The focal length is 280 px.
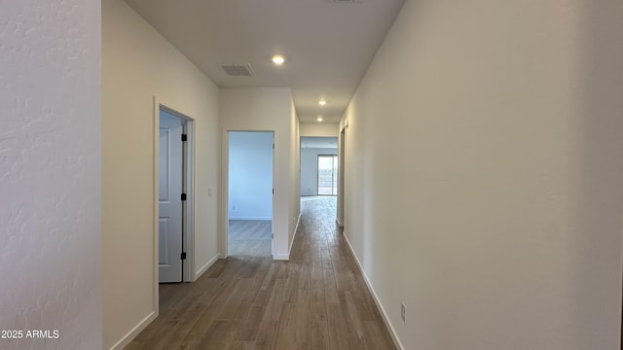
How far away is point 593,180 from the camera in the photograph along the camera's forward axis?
0.67 metres

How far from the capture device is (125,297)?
2184 mm

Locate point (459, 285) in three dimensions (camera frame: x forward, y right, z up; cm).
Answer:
(125, 66, -49)

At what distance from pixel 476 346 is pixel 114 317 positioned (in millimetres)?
2344

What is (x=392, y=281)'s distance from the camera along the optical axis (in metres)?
2.34

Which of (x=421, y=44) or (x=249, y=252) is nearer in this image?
(x=421, y=44)

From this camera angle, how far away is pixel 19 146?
508 mm

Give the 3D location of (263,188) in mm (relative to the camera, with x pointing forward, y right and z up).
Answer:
(8266, -1423, -388)

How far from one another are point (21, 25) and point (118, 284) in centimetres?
214

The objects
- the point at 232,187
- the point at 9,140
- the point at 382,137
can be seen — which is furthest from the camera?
the point at 232,187

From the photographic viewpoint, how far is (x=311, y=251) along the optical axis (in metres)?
4.91

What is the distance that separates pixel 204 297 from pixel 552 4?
3443 mm

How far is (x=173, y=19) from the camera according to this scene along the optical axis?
7.69 ft

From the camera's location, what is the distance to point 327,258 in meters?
4.53

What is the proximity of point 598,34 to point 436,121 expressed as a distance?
0.86 m

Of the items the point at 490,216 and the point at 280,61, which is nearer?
the point at 490,216

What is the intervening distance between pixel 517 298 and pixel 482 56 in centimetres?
87

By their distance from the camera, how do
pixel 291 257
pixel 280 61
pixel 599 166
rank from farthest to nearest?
1. pixel 291 257
2. pixel 280 61
3. pixel 599 166

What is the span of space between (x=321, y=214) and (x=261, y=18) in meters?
7.33

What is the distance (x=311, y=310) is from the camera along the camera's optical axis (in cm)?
279

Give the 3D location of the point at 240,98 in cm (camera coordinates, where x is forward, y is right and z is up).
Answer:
(435, -110, 119)

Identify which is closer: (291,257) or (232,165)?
(291,257)

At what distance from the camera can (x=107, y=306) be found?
1987 millimetres
